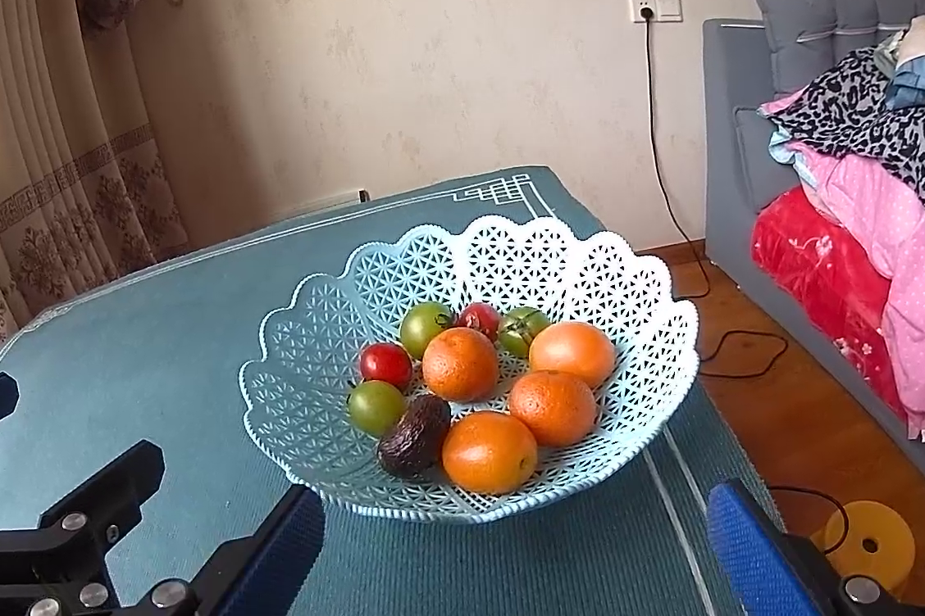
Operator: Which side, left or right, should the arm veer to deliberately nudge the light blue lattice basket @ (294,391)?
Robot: left
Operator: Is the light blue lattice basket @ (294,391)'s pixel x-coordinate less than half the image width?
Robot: yes
